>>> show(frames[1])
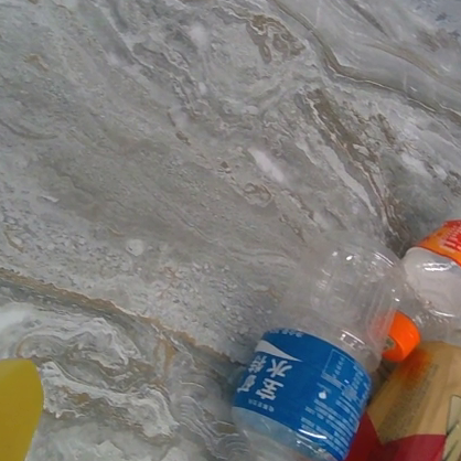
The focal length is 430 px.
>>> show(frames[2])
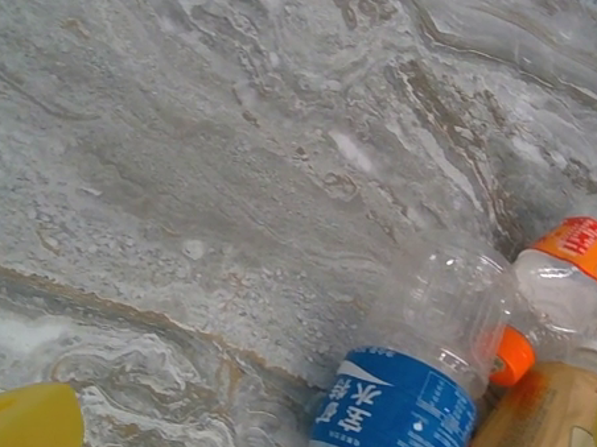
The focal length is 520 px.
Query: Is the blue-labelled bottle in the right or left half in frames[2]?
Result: right
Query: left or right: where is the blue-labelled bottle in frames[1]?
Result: right
